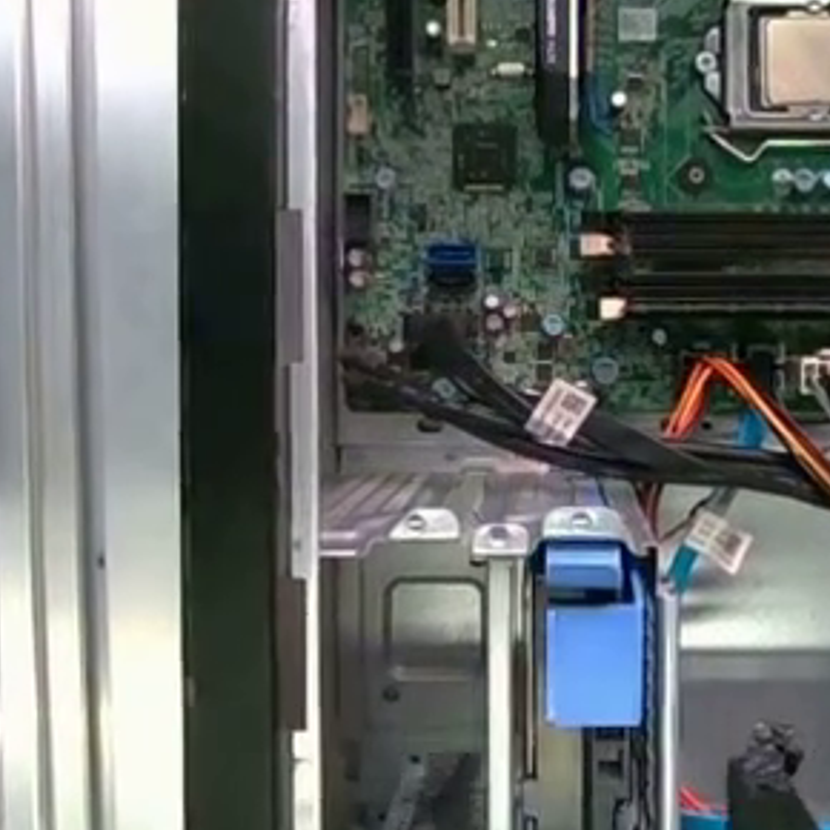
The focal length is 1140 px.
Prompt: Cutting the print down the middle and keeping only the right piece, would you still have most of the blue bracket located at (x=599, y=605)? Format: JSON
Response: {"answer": "yes"}

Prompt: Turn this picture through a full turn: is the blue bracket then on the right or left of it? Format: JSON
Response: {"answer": "right"}

